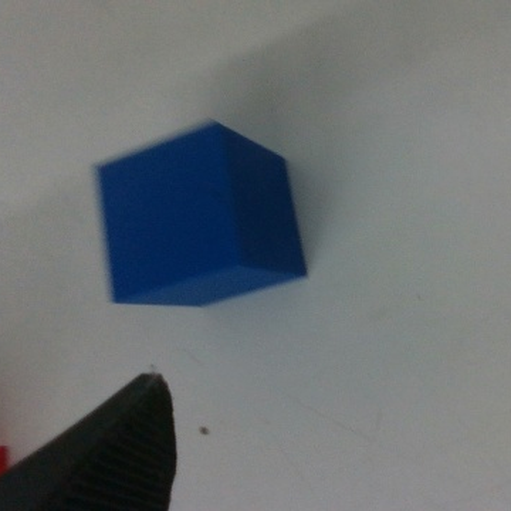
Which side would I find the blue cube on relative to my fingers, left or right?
left
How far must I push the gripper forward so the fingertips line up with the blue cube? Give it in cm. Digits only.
9.8
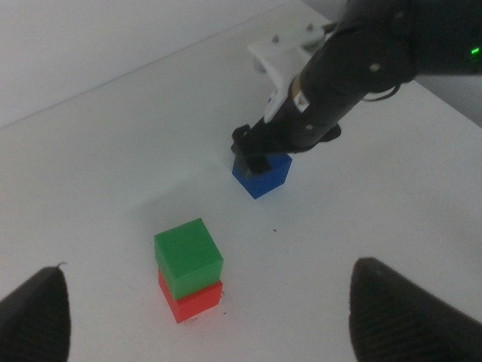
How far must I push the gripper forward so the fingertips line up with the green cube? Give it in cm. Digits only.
26.2
